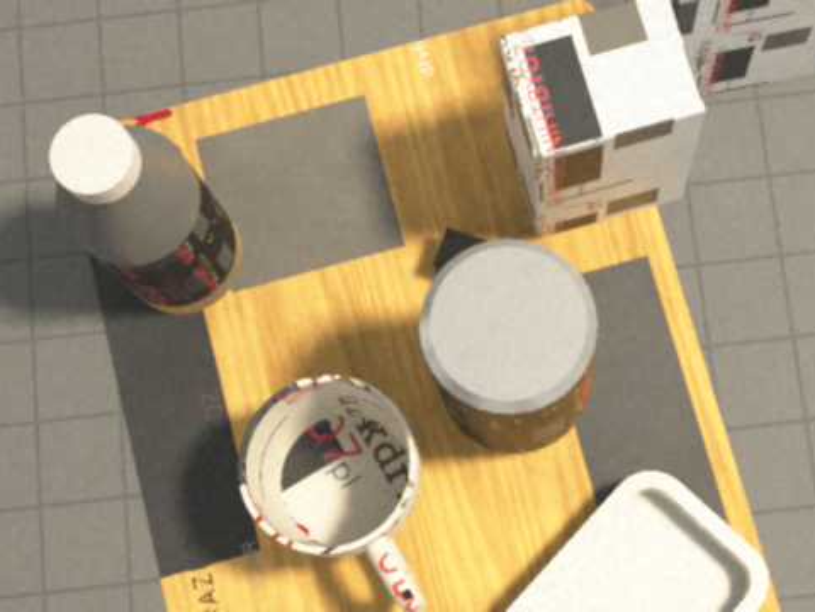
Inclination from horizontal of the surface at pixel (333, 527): 0 degrees
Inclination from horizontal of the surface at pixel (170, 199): 65 degrees
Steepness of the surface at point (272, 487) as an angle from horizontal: 81 degrees
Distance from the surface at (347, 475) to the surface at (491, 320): 14.3 cm
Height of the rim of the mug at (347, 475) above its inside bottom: 6.0 cm
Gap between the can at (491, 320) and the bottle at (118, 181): 10.1 cm
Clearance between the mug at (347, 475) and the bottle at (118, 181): 6.5 cm
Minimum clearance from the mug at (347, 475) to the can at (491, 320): 1.7 cm
